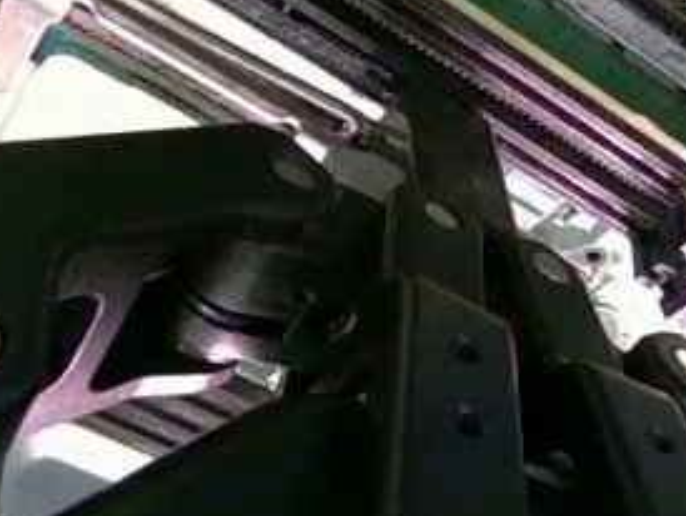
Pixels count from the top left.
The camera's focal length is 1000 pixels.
- Depth estimate for the point at (171, 106), please.
- Roughly 154 millimeters
- Which is closer to where the photo was taken from, the point at (667, 61) or the point at (138, 209)?
- The point at (138, 209)
- Guess how far the point at (379, 291) is from the lens.
- Roughly 103 millimeters
- Please tell me the depth of the point at (68, 86) as seen from the camera.
- Roughly 154 millimeters
- Could you estimate how far the point at (269, 176) is from the camera?
- Roughly 114 millimeters
